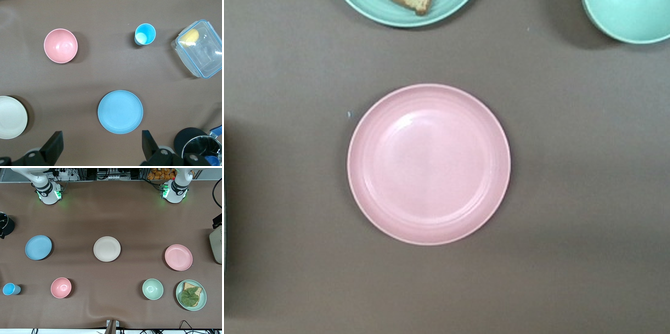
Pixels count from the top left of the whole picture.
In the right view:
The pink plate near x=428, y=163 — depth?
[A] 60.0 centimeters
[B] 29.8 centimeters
A
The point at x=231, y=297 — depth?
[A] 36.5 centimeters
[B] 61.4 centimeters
B
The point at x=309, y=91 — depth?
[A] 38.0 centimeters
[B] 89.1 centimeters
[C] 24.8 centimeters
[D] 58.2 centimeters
D
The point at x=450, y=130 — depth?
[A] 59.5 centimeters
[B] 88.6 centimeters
A
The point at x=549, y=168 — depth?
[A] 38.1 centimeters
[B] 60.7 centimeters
B
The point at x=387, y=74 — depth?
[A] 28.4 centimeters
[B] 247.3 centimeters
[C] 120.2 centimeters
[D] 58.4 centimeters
D
